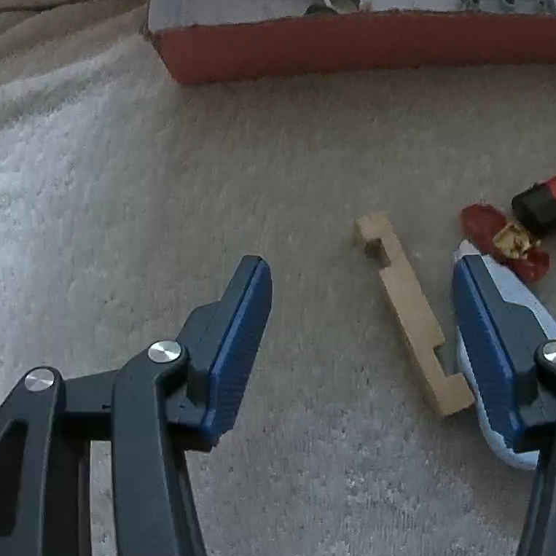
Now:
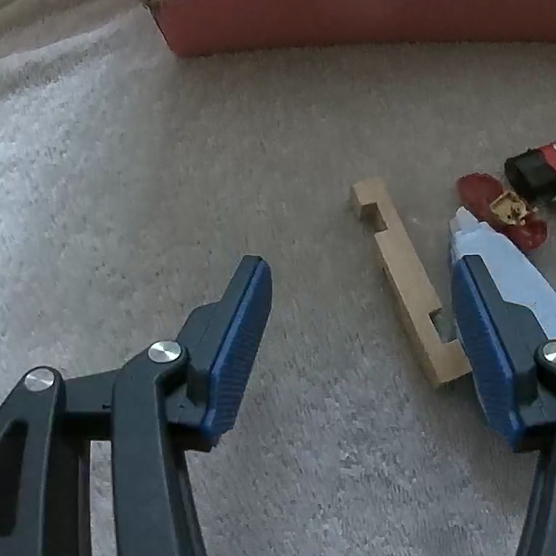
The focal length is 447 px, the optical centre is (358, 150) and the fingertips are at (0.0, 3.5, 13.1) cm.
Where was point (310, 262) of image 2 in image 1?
[315, 294]
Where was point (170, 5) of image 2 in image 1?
[172, 37]
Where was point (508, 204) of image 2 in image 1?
[511, 237]
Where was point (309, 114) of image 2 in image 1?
[312, 143]
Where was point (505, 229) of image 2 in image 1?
[507, 262]
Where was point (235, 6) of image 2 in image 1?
[236, 37]
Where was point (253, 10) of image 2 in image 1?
[254, 41]
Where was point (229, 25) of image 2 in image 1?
[231, 55]
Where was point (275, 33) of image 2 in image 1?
[277, 62]
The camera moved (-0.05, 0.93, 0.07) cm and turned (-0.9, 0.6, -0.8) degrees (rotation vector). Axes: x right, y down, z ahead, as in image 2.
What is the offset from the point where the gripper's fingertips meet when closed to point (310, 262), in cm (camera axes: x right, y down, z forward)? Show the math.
In image 1: (315, 294)
Lens distortion: too large to triangulate
Depth ≈ 14.9 cm
Right of the camera ≈ -1.7 cm
Down from the camera ≈ 3.9 cm
From the fingertips = (right, down, depth) − fingertips = (-1.7, 3.9, 14.9) − (0.0, 3.5, 13.1) = (-1.7, 0.4, 1.8) cm
Between the fingers? no
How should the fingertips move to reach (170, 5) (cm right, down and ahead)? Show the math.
In image 1: (172, 37)
Lens distortion: too large to triangulate
Depth ≈ 16.9 cm
Right of the camera ≈ -7.9 cm
Down from the camera ≈ -6.1 cm
From the fingertips = (right, down, depth) − fingertips = (-7.9, -6.1, 16.9) − (0.0, 3.5, 13.1) = (-7.9, -9.6, 3.8) cm
Between the fingers? no
